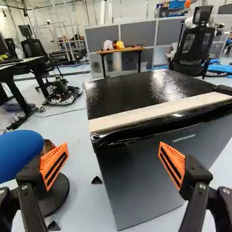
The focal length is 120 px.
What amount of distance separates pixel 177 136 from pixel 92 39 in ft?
10.081

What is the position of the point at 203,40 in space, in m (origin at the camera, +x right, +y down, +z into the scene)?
(1.102, -0.945, 1.492)

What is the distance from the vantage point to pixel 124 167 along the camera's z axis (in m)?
0.302

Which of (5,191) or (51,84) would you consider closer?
(5,191)

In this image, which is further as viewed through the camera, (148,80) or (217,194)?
(148,80)

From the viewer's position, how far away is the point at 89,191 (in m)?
0.858

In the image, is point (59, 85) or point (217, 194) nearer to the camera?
point (217, 194)

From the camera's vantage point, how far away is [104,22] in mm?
3050

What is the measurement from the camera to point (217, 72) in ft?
8.728

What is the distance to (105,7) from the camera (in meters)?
2.678

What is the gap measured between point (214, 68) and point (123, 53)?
2083mm

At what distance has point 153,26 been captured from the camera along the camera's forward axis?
266.6cm

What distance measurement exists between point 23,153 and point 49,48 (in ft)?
22.654

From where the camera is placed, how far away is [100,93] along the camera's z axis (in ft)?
1.394

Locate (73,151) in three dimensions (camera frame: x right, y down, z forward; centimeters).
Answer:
(-44.9, 37.2, 119.8)

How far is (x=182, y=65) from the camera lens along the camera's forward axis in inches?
70.47
